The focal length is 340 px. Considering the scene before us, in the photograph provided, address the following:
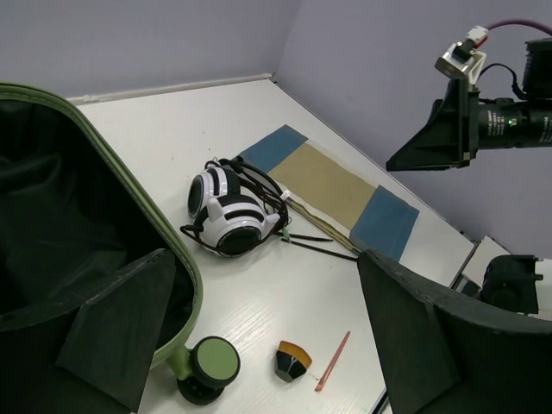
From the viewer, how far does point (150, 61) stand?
721mm

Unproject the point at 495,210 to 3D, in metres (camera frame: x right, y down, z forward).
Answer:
(0.497, -0.004, 0.766)

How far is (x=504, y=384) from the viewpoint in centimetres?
5.7

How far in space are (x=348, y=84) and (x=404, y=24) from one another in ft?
0.636

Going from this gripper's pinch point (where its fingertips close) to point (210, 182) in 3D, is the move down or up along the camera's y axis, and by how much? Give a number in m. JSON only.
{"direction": "up", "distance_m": 0.058}

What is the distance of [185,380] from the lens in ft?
1.171

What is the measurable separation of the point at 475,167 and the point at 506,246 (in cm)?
19.9

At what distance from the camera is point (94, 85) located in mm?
672

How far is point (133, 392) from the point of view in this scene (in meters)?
0.107

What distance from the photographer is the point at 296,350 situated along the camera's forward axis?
0.424 m

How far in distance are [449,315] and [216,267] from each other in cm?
44.8

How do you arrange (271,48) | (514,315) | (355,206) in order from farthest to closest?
(271,48), (355,206), (514,315)

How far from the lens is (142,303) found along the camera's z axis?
0.114 meters

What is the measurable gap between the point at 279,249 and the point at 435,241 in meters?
0.368

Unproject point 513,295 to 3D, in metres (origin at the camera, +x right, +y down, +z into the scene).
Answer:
(0.344, 0.122, 0.488)

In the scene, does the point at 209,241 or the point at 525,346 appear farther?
the point at 209,241

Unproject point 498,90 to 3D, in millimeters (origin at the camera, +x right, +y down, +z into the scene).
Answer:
(448, -249, 681)

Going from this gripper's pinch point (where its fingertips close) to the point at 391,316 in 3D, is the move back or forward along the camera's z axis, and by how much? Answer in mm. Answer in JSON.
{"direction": "back", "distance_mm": 44}

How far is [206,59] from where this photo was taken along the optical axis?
821 millimetres

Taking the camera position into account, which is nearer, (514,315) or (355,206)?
(514,315)

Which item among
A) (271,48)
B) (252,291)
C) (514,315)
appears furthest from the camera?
(271,48)

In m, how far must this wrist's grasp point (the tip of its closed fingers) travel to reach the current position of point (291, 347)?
0.319

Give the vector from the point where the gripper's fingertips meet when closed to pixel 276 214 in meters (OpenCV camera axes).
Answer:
(0.002, -0.012, 0.380)

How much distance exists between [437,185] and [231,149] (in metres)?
0.514

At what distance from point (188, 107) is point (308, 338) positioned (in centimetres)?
55.2

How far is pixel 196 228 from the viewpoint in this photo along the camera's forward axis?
0.465m

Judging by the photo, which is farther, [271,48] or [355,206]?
[271,48]
